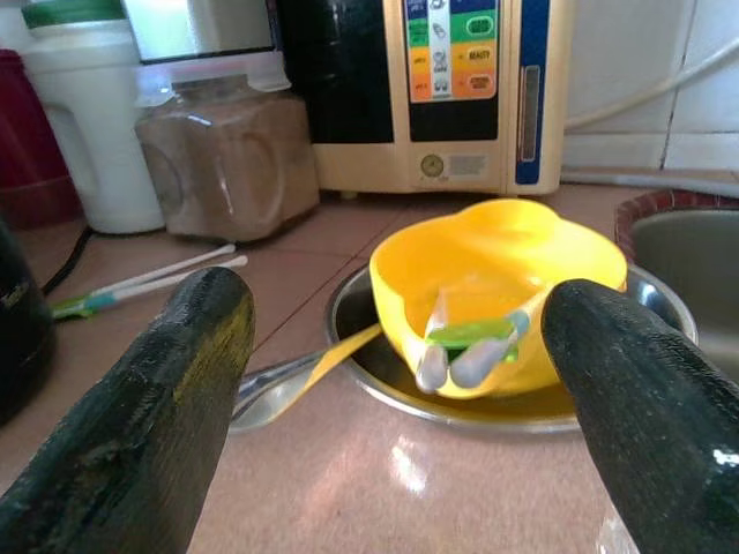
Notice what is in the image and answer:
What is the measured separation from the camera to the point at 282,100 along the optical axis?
36.7 cm

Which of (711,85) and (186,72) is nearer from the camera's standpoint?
(186,72)

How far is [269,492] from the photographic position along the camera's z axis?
0.18m

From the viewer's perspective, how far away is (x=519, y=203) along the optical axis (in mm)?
255

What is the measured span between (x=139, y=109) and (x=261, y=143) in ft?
0.31

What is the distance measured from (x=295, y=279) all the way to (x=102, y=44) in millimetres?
250

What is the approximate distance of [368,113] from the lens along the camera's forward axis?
1.293ft

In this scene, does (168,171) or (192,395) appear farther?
(168,171)

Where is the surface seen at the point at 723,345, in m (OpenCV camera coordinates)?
(0.327, 0.066, 0.425)

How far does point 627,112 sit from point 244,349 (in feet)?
1.65

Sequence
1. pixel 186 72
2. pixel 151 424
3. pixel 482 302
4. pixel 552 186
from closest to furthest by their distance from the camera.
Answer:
pixel 151 424 → pixel 482 302 → pixel 186 72 → pixel 552 186

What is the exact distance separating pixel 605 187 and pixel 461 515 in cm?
37.9

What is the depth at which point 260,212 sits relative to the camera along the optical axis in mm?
370

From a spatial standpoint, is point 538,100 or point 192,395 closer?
point 192,395

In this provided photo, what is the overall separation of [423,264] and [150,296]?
0.670 feet

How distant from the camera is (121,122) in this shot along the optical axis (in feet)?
1.27

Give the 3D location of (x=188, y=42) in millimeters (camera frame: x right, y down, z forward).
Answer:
(-134, -171, 338)

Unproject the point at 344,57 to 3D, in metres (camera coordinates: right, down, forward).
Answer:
(-0.022, -0.180, 0.380)

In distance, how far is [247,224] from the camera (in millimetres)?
369

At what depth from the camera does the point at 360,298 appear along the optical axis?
0.25 meters

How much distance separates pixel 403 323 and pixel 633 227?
298mm

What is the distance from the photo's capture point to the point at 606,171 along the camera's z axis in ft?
1.54

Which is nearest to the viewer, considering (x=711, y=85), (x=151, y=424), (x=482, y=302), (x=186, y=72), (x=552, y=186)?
(x=151, y=424)
